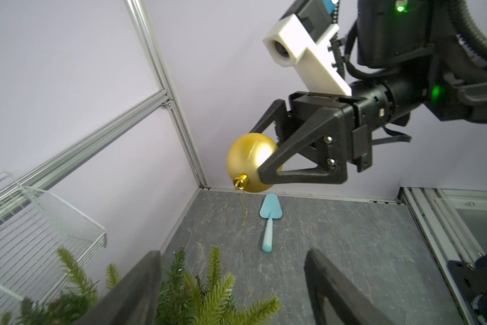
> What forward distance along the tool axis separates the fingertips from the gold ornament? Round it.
3 inches
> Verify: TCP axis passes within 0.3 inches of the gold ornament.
No
